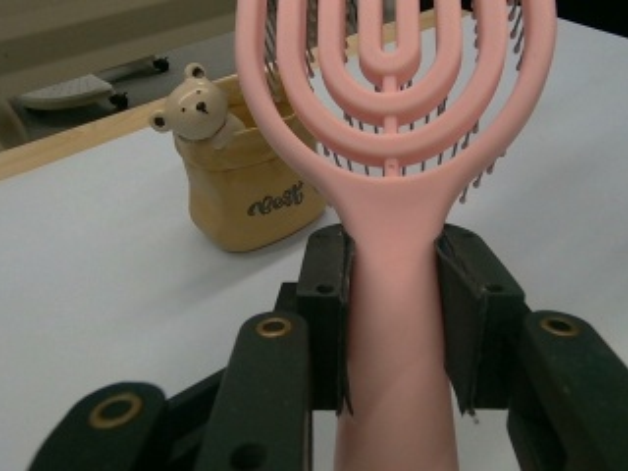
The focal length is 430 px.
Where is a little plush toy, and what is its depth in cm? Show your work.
Position in the image: (197, 116)
Edges: (179, 134), (223, 90)
Span in the image = √((223 - 179)² + (134 - 90)²) = 62 px
True span ≈ 2.8 cm
Depth = focal length × true span / span in the image = 430 × 2.8 / 62 = 19.4 cm
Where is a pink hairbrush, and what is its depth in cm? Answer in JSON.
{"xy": [395, 434], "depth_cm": 7.7}
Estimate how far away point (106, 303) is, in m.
0.236
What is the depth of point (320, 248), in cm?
8.5
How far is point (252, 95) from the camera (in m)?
0.090
